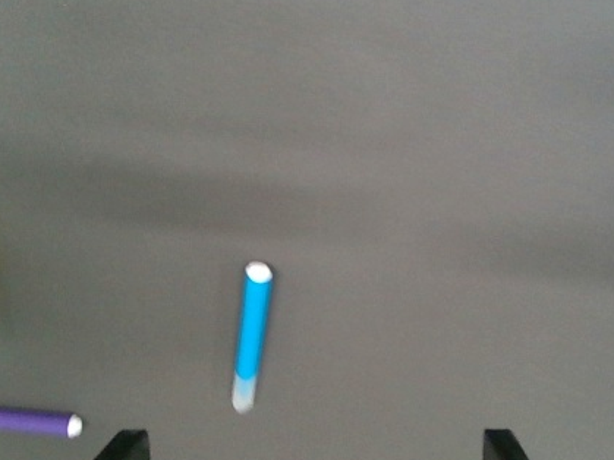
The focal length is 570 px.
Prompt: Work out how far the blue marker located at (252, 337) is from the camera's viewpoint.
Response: 15.3in

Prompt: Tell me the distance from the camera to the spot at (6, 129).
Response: 13.7in

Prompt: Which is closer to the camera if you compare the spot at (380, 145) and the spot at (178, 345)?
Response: The spot at (380, 145)

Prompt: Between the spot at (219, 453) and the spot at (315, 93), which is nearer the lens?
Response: The spot at (315, 93)

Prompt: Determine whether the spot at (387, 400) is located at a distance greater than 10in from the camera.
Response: Yes

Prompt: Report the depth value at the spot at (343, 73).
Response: 11.9in

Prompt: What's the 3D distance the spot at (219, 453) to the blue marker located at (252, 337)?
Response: 5.8in

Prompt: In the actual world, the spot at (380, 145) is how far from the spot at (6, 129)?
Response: 8.7in

